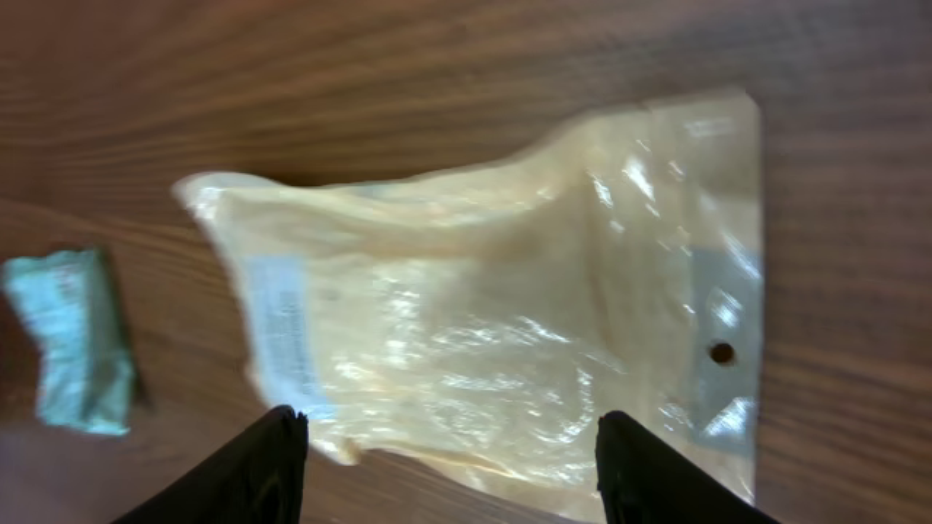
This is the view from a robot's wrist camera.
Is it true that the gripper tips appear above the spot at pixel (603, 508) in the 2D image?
Yes.
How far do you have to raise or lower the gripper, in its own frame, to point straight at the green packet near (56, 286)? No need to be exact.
Shift 7 centimetres down.
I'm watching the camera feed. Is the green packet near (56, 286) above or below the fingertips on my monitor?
The green packet near (56, 286) appears above the fingertips in the shot.
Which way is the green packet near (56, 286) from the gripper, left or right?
My answer: left.
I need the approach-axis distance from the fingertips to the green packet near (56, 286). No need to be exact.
19 centimetres from the fingertips.
